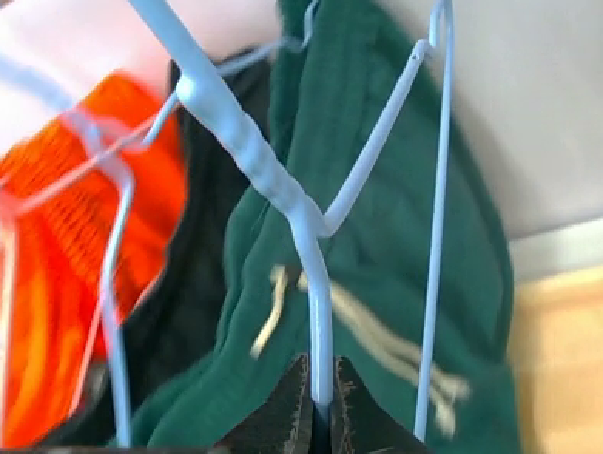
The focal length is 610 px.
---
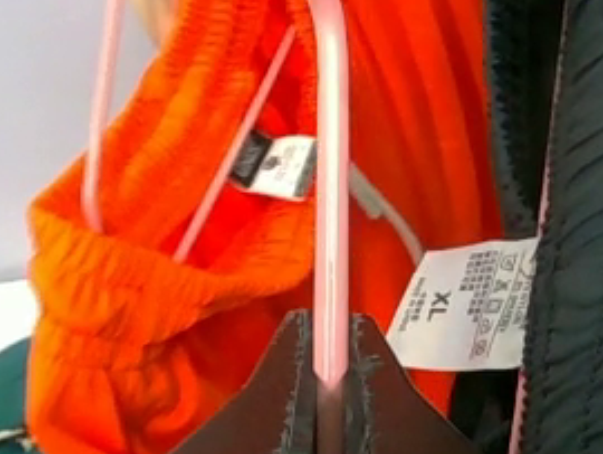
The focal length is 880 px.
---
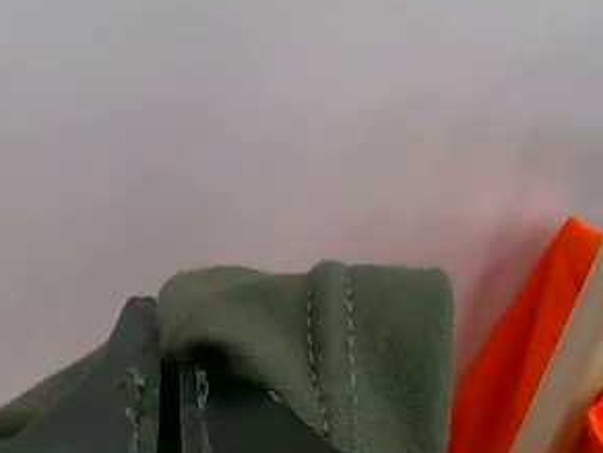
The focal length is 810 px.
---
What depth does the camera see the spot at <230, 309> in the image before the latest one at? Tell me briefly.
It's roughly 35.6 centimetres from the lens.
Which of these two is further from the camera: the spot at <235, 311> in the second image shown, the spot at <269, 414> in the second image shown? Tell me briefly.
That's the spot at <235, 311> in the second image shown.
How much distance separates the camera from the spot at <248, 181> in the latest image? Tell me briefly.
I'd estimate 70.3 centimetres.
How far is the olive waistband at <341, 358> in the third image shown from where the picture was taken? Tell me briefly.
11.2 centimetres from the camera.
